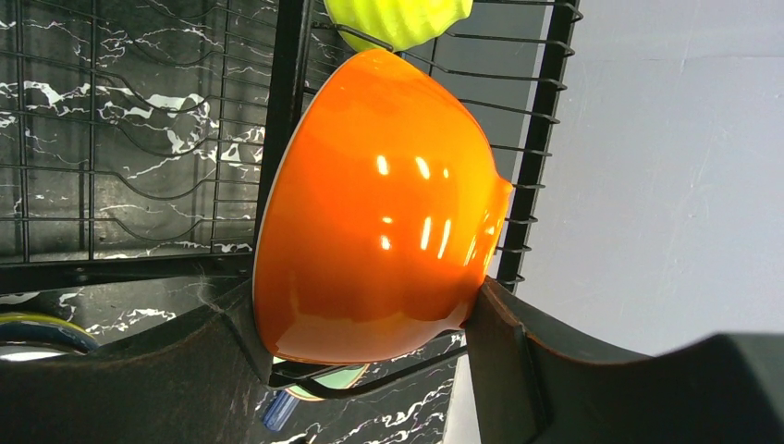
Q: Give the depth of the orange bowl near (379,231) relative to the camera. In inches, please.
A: 4.1
